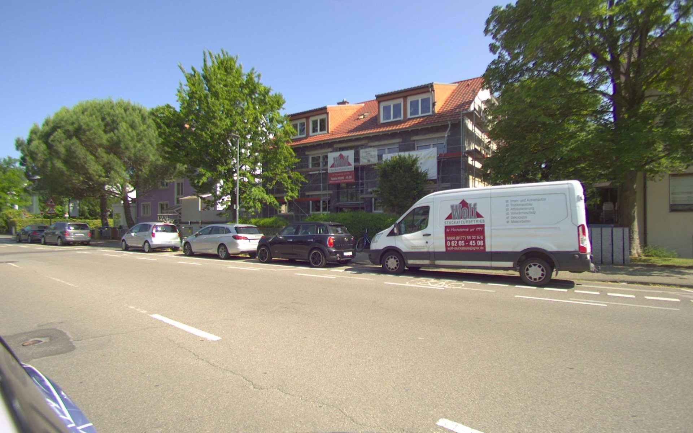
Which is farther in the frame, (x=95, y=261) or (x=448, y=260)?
(x=95, y=261)

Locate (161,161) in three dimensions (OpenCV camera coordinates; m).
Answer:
(-13.72, -4.03, 27.49)

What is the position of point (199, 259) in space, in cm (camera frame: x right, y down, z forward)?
(-607, 182, 1540)

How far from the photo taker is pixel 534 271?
28.3 feet

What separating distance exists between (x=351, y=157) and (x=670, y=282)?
17.0 meters

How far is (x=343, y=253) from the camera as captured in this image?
39.9ft

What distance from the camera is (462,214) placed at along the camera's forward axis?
375 inches

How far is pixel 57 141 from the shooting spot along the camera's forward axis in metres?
24.6

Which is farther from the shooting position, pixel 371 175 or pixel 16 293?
pixel 371 175

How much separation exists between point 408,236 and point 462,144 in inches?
470

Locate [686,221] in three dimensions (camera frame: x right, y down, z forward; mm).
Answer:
(14552, 256, 15159)

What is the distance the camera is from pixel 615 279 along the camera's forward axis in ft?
30.5

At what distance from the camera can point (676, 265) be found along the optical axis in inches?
427

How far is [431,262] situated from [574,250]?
333 cm

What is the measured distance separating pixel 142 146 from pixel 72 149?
13.8ft

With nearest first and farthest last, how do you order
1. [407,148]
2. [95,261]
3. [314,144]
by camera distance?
[95,261]
[407,148]
[314,144]

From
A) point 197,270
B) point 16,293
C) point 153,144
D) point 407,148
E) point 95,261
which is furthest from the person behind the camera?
point 153,144

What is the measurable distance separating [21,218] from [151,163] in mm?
31784

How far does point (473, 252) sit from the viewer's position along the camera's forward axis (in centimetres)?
931

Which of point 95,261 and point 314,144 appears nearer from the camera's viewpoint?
point 95,261

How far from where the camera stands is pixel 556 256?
8.40 metres

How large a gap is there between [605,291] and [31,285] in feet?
43.2

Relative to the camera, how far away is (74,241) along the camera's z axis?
24506 mm
